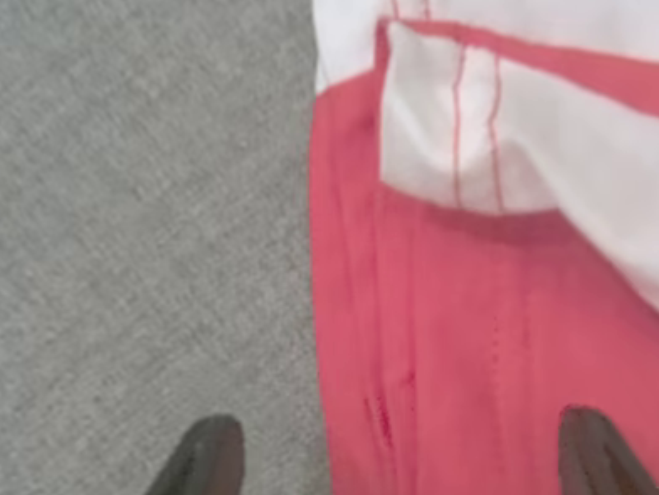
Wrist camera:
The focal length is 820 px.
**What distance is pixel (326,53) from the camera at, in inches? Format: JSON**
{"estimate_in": 5.5}

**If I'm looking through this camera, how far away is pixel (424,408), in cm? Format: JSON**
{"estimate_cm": 12.1}

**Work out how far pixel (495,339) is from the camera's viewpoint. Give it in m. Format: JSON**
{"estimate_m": 0.124}

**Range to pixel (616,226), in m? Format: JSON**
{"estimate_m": 0.123}

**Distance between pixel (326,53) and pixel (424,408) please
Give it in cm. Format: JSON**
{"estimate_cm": 6.0}

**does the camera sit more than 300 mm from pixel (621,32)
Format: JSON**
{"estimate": false}

